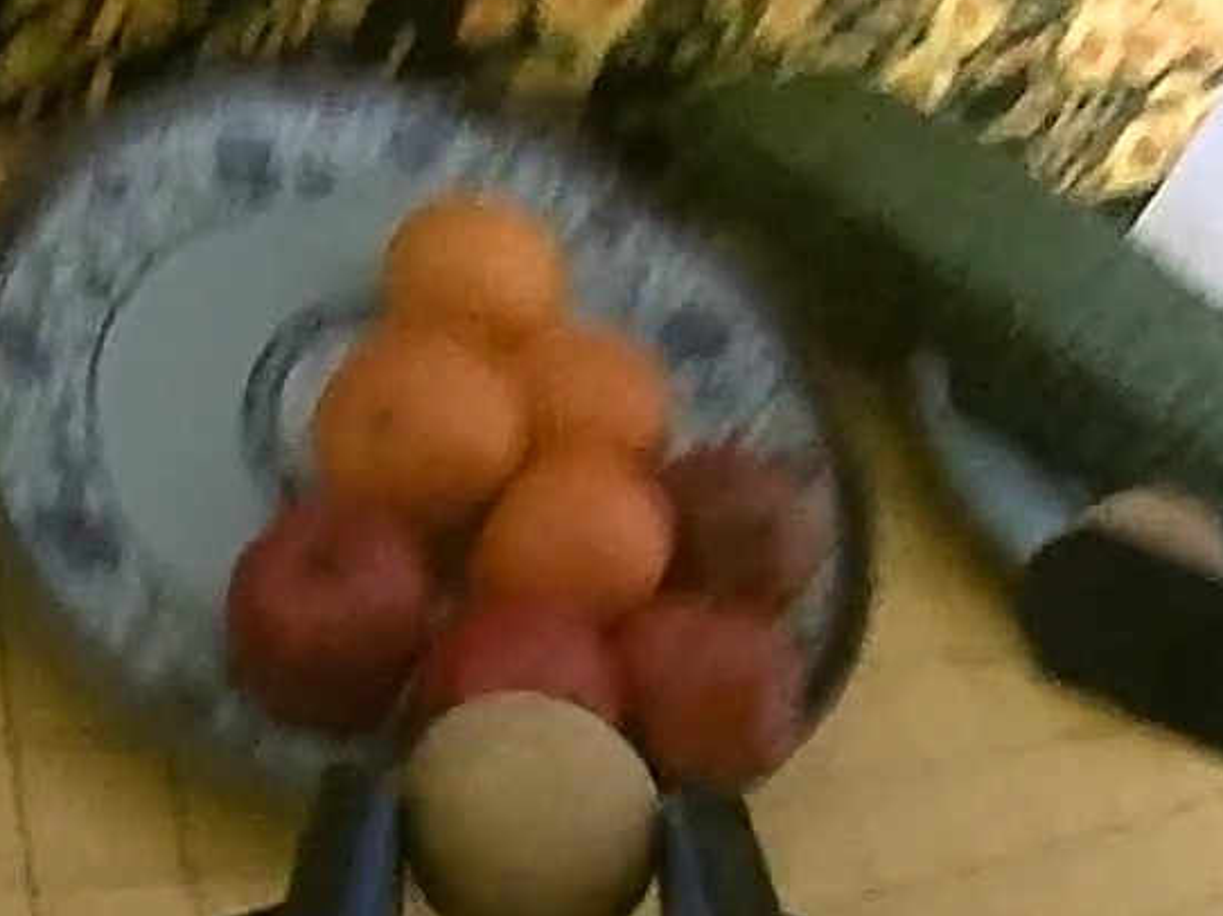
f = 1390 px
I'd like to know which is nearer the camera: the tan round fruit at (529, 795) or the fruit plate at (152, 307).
tan round fruit

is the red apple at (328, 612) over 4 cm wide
No

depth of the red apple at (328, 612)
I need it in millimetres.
194

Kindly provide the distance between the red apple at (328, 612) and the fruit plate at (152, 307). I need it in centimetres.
8.8

